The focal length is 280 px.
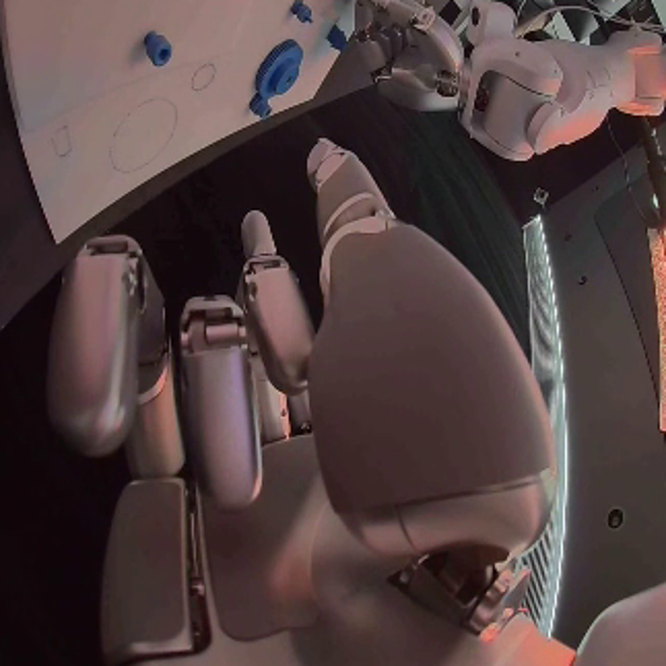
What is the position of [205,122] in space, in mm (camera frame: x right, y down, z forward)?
(-127, -158, 219)

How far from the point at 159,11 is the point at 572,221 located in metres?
2.80

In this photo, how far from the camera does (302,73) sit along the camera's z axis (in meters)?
0.29

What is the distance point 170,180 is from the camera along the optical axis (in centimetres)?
25.1

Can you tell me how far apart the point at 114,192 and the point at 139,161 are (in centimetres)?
3.2

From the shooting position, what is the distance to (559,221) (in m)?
1.90

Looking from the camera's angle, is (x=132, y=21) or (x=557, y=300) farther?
(x=557, y=300)

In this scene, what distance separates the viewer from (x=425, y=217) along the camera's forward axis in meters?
1.16

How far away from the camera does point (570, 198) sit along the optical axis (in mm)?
1898

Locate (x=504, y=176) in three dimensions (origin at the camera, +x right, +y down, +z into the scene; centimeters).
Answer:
(164.6, -113.4, 215.8)

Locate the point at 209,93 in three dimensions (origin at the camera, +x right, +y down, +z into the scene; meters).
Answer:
(-0.111, -0.163, 0.190)

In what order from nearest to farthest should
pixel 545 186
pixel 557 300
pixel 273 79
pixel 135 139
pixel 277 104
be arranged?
1. pixel 135 139
2. pixel 273 79
3. pixel 277 104
4. pixel 557 300
5. pixel 545 186

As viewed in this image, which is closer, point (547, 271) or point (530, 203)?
point (547, 271)

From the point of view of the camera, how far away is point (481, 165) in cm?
194.6

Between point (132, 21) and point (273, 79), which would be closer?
point (132, 21)

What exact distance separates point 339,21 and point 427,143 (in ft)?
4.54

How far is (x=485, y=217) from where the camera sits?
5.492 ft

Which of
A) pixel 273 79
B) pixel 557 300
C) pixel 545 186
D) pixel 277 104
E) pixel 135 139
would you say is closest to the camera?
pixel 135 139

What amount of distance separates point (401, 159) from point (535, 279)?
1535mm

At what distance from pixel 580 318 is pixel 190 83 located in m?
2.08

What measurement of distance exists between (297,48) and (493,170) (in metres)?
2.69

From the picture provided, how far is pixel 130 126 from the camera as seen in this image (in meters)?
0.14

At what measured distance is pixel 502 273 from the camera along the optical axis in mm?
1640
